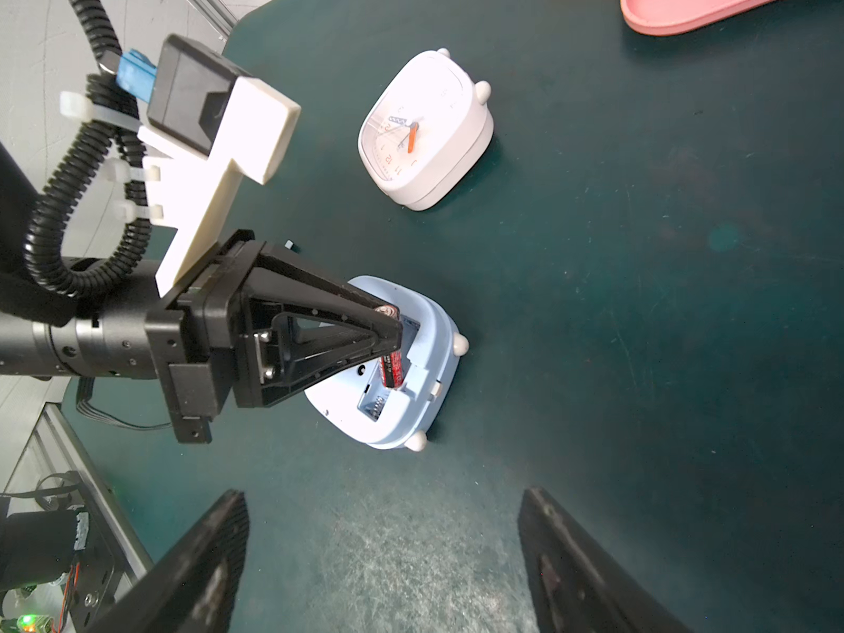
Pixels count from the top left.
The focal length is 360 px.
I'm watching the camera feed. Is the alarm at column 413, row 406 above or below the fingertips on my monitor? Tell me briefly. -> The alarm at column 413, row 406 appears above the fingertips in the photo.
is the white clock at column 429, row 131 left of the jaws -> No
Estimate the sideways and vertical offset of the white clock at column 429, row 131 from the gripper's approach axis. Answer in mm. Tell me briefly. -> Move 38 millimetres right and 81 millimetres up.
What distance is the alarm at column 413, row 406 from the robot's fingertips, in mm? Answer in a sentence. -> Measured at the fingertips, my distance to the alarm at column 413, row 406 is 103 millimetres.
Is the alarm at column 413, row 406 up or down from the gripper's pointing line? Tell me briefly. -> It's down in the gripper's frame.
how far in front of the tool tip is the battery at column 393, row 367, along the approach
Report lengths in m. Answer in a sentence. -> Measured along the approach axis, the fingertips are short of the battery at column 393, row 367 by 0.10 metres.
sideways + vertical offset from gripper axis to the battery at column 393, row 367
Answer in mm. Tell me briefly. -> The gripper should go 10 millimetres right and 30 millimetres down.
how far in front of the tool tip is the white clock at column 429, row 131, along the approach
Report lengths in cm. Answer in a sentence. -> The gripper's remaining advance to be level with the white clock at column 429, row 131 is 22 centimetres.
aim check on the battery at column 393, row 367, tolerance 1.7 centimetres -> No
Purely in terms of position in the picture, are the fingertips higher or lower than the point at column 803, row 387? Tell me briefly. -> In the picture, the fingertips appear lower than the point at column 803, row 387.
